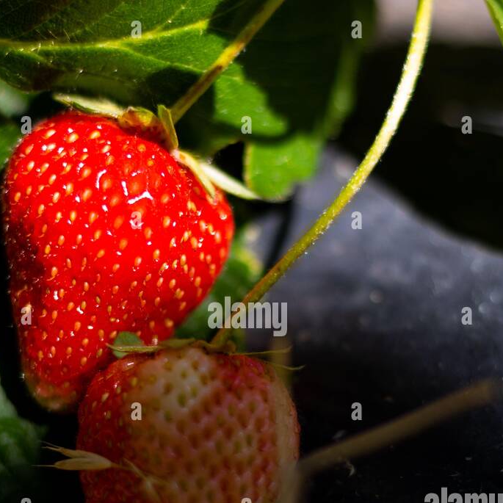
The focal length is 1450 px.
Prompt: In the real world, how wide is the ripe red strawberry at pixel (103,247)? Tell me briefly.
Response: Close to 2.9 centimetres.

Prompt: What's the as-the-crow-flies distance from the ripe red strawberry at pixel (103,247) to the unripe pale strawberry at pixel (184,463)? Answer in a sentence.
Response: It comes to 3.0 centimetres.

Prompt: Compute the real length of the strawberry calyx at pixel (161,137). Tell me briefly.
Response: Around 3.1 centimetres, longest side.

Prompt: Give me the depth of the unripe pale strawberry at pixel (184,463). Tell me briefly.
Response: Estimated at 18.1 centimetres.

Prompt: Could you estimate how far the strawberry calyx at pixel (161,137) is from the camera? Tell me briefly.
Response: Estimated at 19.4 centimetres.

